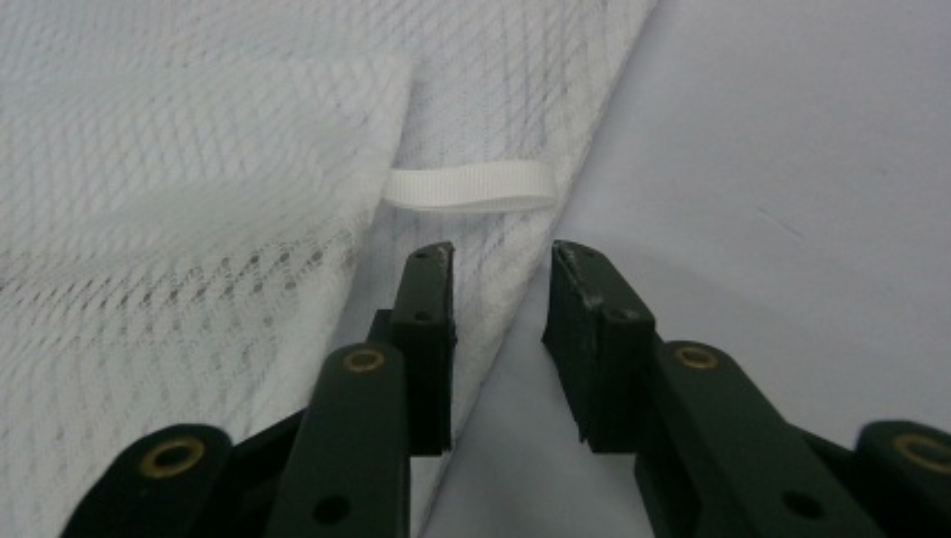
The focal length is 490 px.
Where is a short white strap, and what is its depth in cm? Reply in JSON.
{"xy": [503, 184], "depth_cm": 10.8}
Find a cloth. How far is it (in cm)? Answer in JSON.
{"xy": [211, 119], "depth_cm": 14.2}
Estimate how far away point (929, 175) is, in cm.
10.7
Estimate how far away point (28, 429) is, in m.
0.12
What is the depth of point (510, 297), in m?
0.10
